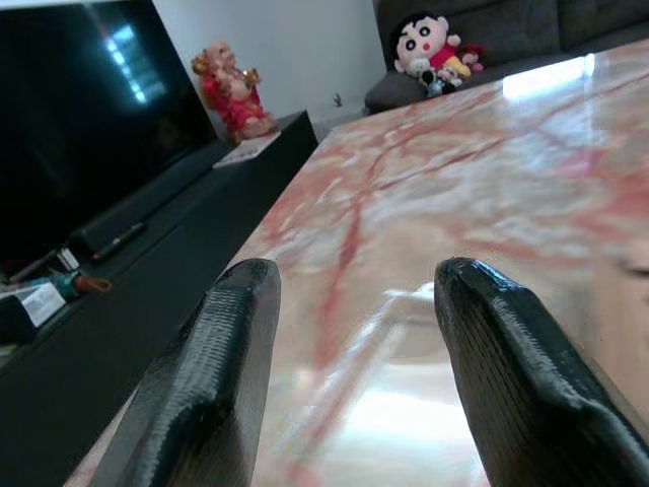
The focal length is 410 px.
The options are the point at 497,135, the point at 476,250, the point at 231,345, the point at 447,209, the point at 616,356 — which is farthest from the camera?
the point at 497,135

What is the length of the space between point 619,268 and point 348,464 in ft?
0.670

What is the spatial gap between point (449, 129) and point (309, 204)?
243mm

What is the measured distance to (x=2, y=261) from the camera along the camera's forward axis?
103.1 cm

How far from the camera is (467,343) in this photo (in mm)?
82

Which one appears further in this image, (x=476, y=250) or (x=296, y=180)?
(x=296, y=180)

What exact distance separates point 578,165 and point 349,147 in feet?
1.238

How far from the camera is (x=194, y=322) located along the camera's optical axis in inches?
2.67

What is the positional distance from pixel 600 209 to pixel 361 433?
0.834 feet

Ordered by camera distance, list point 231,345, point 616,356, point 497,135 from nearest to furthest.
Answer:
point 231,345 → point 616,356 → point 497,135

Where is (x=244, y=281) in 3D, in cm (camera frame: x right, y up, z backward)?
(-1.6, -0.7, -7.9)

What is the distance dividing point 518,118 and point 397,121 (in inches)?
9.15

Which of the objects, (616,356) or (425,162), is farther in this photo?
(425,162)

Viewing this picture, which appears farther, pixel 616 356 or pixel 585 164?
pixel 585 164

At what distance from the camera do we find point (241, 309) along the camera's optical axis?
0.227 feet

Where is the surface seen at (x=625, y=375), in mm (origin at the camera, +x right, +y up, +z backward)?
(144, -64, -197)

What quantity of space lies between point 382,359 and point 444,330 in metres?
0.172

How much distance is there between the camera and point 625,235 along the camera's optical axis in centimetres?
28.4

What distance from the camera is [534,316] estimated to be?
0.067 meters

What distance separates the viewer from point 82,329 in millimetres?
922

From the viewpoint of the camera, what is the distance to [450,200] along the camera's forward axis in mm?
416

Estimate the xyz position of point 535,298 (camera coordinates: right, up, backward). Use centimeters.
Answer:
(3.7, -1.0, -7.2)

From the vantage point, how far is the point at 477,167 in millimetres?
460
